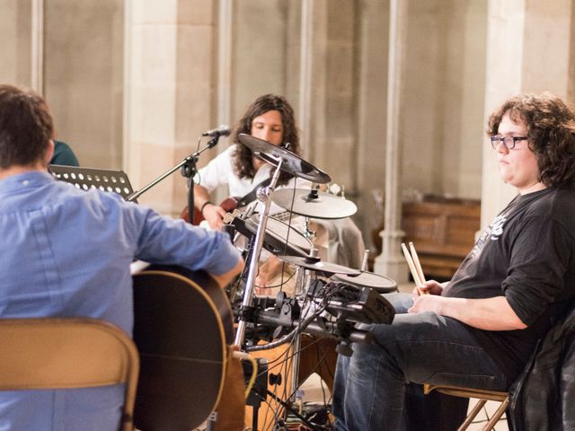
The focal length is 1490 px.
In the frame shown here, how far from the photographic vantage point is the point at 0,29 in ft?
36.4

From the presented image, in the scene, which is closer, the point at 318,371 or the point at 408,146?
the point at 318,371

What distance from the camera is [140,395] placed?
3.17 meters

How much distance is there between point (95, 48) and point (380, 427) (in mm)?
8160

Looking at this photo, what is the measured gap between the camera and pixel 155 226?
307 cm

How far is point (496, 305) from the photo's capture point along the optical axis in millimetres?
4045

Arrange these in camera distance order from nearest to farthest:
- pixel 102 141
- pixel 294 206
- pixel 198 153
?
pixel 294 206 → pixel 198 153 → pixel 102 141

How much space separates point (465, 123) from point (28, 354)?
32.8ft

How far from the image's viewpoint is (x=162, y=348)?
123 inches

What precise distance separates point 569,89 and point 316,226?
1.33 meters

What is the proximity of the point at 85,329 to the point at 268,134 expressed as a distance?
3.83 m

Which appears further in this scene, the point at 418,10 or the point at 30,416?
the point at 418,10

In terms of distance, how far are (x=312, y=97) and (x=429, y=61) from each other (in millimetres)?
2014

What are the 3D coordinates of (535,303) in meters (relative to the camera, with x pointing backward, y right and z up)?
(-3.97, 0.66, -0.23)

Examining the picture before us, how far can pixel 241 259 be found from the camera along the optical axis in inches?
130

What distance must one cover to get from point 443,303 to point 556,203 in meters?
0.44

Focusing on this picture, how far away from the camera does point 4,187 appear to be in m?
2.93

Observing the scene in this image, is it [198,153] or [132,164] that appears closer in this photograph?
[198,153]

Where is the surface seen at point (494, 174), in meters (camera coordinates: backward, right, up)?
(-7.33, 1.02, 0.20)

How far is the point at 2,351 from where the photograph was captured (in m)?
2.77

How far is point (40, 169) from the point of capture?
2999 mm

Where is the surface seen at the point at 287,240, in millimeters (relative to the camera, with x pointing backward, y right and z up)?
(-4536, 1, -75)

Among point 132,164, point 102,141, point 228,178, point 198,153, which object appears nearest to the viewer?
point 198,153
